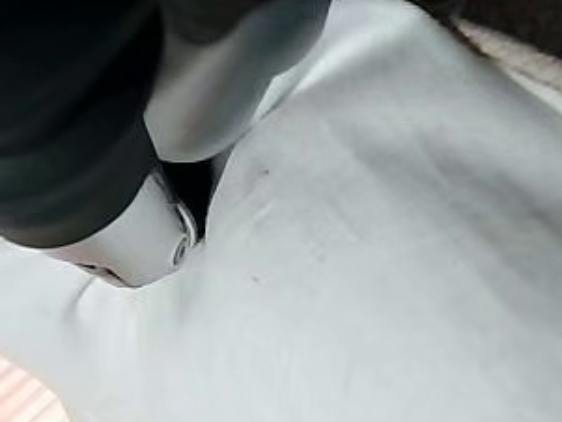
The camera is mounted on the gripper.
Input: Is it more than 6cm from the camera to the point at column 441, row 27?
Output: yes
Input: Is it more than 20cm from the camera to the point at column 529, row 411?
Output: no
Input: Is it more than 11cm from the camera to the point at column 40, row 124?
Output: no
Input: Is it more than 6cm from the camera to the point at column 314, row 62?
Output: yes
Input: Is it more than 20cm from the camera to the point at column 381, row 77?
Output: no
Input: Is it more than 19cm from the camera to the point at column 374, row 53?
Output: no
